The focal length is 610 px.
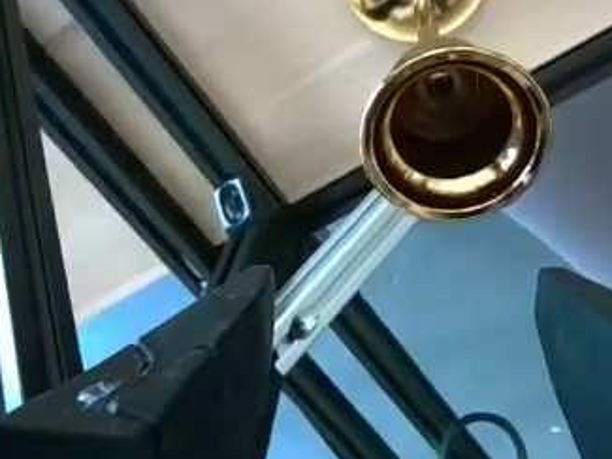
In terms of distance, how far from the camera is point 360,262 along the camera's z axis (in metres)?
0.278

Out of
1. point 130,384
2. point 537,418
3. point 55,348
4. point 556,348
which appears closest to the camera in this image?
point 130,384

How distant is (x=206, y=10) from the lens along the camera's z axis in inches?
11.38

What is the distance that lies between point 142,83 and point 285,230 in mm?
104

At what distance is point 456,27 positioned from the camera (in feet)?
0.910

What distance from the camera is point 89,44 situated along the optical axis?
11.80 inches

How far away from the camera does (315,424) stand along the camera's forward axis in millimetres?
406

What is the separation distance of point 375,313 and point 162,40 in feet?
0.642

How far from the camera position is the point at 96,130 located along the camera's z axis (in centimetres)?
31.3

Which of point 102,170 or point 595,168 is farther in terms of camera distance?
point 595,168

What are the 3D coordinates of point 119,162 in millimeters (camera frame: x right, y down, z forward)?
(-95, -35, 319)

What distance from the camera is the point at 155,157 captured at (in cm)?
32.6

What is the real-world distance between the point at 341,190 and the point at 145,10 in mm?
133

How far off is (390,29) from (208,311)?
22.1 cm

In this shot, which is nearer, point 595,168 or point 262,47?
point 262,47

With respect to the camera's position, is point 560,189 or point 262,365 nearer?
point 262,365

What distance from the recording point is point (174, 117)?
0.299m

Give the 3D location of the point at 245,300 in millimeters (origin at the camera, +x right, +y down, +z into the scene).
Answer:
(-8, 10, 88)

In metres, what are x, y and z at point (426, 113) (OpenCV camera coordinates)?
(0.023, -0.023, 0.116)

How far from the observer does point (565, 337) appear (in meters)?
0.090

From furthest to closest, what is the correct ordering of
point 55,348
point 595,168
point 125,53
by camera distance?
1. point 595,168
2. point 125,53
3. point 55,348

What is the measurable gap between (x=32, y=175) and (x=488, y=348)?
1483 millimetres

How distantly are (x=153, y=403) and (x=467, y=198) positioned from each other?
0.067 meters
